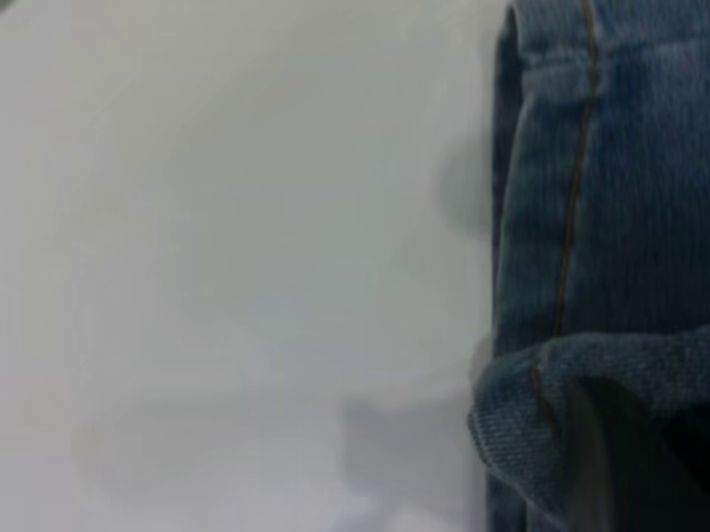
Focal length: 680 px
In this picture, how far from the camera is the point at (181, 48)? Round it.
21 centimeters
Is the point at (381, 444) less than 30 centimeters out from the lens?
Yes
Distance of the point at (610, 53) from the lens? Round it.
17 centimeters
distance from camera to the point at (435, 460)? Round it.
17 centimeters
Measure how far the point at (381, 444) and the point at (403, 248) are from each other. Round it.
5 centimeters
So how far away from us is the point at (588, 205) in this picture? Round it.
17 centimeters
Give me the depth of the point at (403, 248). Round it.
18 centimeters
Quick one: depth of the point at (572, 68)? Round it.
17 centimeters
